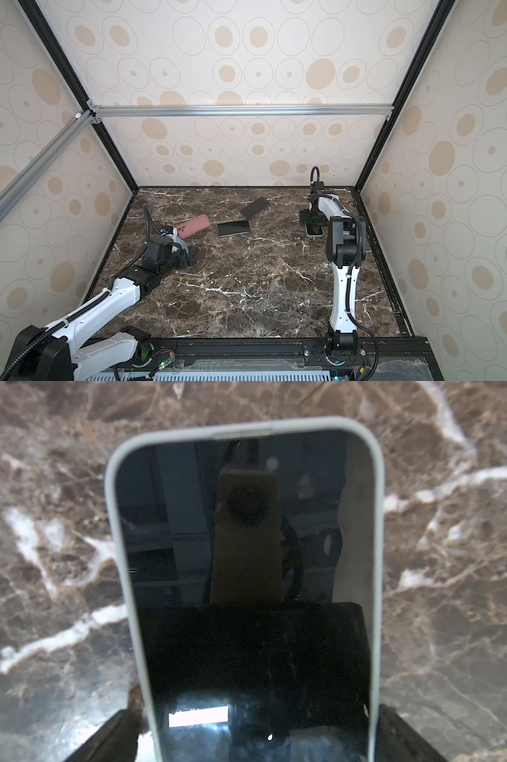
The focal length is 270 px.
The z-distance from the camera to the phone at column 245, row 581 is 3.2 in.
From the lens, the point at column 152, row 424 is about 3.1 in away.
From the lens, the point at column 65, row 454 is about 3.1 in away.
The camera is separated from the point at column 11, row 531 by 3.3 in.
